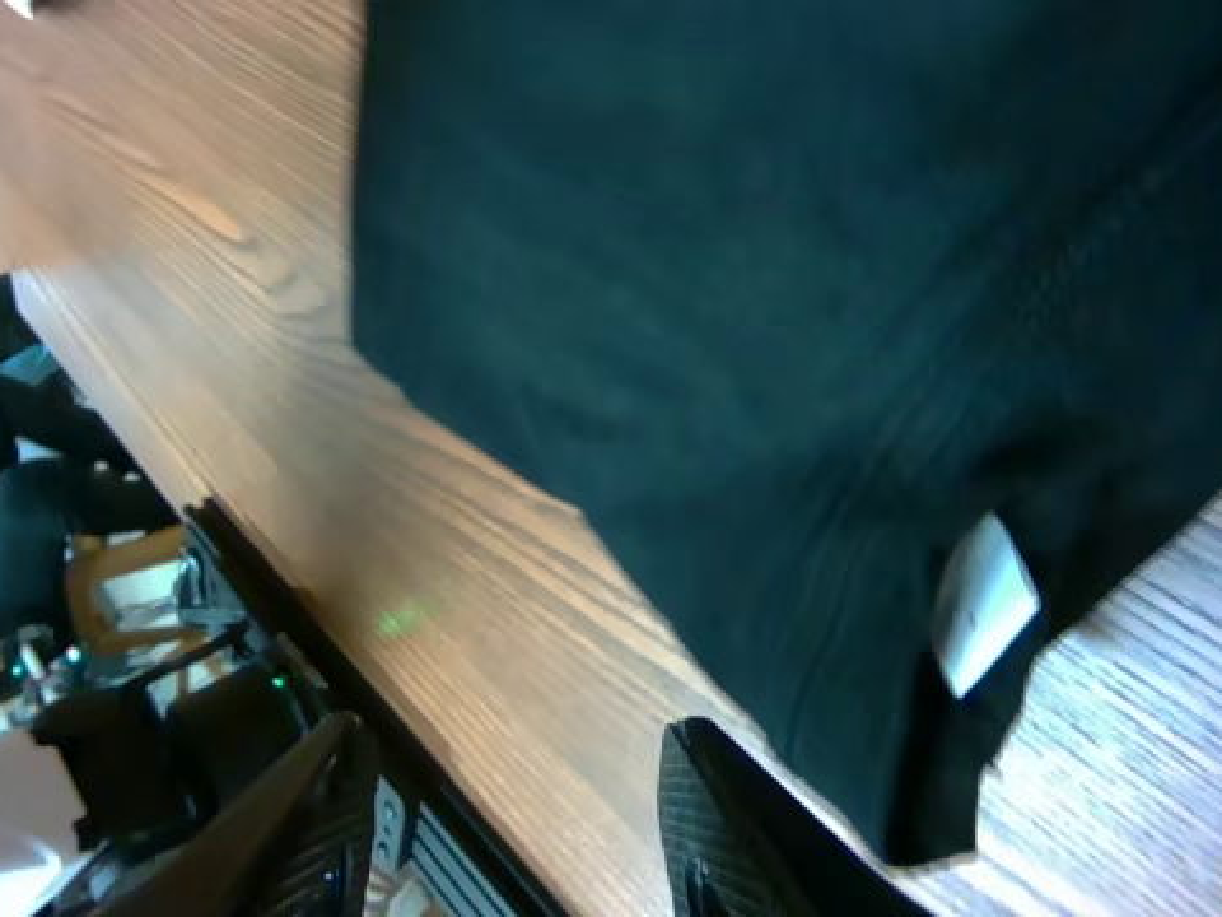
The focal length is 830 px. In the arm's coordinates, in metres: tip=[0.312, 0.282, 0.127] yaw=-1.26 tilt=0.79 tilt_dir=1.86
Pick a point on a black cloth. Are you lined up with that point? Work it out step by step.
Black cloth: pixel (846, 276)
Where the gripper would land if lowered straight down: (943, 445)
Error right in the picture ≈ -0.028 m
Error up in the picture ≈ 0.032 m
Picture right, in the arm's axes = (cos(yaw), sin(yaw)) = (cos(-1.26), sin(-1.26)) = (0.306, -0.952)
Picture up, in the arm's axes = (-sin(yaw), cos(yaw)) = (0.952, 0.306)
Move = error right × picture right + error up × picture up = -0.028 × (0.306, -0.952) + 0.032 × (0.952, 0.306) = (0.022, 0.036) m
New position = tip + move = (0.312, 0.282) + (0.022, 0.036) = (0.334, 0.318) m
Distance to move = √(0.022² + 0.036²) = 0.042 m
Lined up (within 0.02 m)? 0.042 ≥ 0.02, so no
